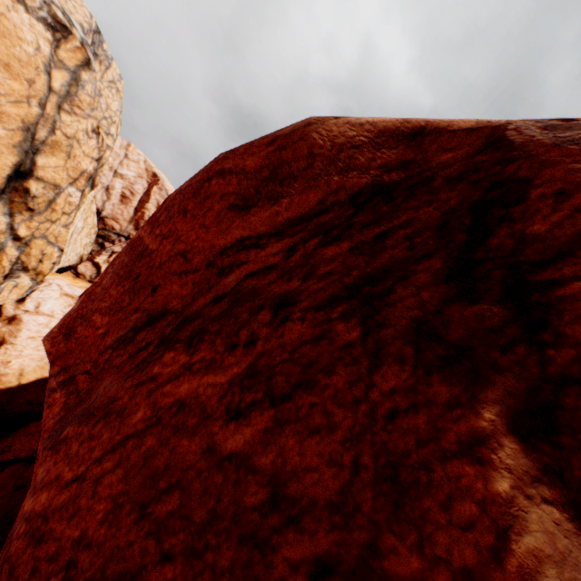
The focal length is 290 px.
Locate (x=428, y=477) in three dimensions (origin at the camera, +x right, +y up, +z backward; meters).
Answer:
(0.64, -0.86, -1.35)

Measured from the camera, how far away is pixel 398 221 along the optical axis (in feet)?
8.11

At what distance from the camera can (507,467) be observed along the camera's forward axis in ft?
4.15

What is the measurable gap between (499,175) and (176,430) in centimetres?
320

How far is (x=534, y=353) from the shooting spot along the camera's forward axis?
1.47 meters

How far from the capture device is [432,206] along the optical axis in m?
2.50

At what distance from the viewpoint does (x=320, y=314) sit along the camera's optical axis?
2068 millimetres

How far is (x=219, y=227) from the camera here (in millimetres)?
2889

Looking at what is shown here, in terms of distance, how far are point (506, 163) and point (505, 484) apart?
2.36 m

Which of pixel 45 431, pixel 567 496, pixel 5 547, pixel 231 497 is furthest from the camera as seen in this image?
pixel 45 431

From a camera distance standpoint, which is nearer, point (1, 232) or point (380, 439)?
point (380, 439)

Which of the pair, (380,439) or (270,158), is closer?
(380,439)

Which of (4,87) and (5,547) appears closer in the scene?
(5,547)

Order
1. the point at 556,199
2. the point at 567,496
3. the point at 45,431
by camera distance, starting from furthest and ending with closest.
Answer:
the point at 45,431 → the point at 556,199 → the point at 567,496

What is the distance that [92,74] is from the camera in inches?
674

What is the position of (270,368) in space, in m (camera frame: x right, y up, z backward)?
(-0.14, -0.53, -1.98)

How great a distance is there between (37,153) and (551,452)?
22.8m

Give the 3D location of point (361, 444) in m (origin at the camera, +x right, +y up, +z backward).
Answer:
(0.38, -0.81, -1.53)

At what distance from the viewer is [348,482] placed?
4.81 ft

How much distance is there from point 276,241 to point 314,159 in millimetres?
926

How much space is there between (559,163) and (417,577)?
2.78m

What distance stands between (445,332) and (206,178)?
2.64 m

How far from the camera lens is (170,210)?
333 centimetres
